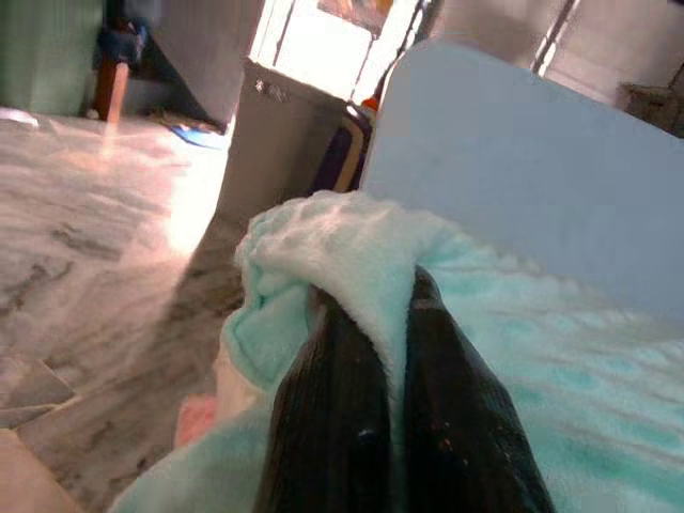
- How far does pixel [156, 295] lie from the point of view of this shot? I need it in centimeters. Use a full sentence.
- In camera coordinates, pixel [156, 295] has a depth of 102.6 cm.
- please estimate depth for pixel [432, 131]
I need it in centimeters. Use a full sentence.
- Pixel [432, 131] is at a depth of 32.5 cm.
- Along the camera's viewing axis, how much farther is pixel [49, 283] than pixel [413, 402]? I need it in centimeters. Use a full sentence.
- Behind pixel [413, 402], at a greater camera distance, sits pixel [49, 283], by 85.6 cm.
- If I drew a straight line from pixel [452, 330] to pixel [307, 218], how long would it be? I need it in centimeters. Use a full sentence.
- The direct distance between pixel [452, 330] and pixel [307, 218] works out to 6.3 cm.
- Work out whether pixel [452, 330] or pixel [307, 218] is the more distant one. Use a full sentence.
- Checking pixel [452, 330] against pixel [307, 218], the farther from the camera turns out to be pixel [307, 218].
